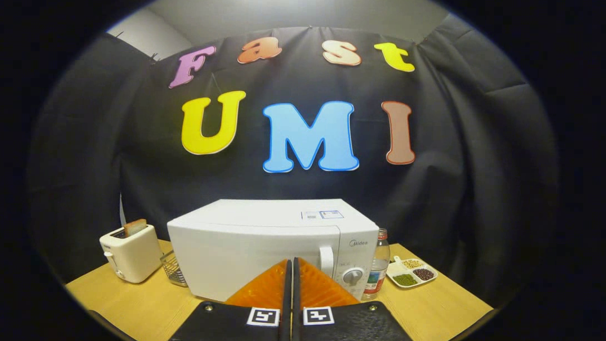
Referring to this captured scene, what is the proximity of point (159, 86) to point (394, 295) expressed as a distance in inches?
56.36

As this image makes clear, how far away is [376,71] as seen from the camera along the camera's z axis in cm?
68.7

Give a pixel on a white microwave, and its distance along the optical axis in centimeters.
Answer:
[267,244], 26.3 centimeters

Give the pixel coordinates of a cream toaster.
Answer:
[130, 253]

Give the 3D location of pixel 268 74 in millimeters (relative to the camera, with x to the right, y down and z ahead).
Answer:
(-140, -480, 682)

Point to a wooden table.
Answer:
(127, 303)

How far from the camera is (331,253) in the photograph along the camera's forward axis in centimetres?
25.1

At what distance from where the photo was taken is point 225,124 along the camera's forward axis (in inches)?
25.54

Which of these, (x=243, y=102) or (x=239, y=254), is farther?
(x=243, y=102)

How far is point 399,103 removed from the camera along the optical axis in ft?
2.191

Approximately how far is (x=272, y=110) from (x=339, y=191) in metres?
0.428

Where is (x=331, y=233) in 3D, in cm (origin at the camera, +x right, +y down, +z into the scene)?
(4.5, 11.1, 26.6)

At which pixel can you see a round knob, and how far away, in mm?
[354,276], 257 mm

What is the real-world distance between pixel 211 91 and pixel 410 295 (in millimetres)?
1095

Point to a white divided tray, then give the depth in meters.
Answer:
[411, 272], 0.369 meters

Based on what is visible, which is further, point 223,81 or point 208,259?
point 223,81

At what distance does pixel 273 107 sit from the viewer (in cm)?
66.0

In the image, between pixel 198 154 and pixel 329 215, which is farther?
pixel 198 154

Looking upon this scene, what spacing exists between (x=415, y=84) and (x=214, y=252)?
3.500 feet

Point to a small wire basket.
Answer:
(174, 268)

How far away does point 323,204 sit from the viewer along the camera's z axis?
0.466m

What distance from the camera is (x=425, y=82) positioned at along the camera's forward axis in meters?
0.683

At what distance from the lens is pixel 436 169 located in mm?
627
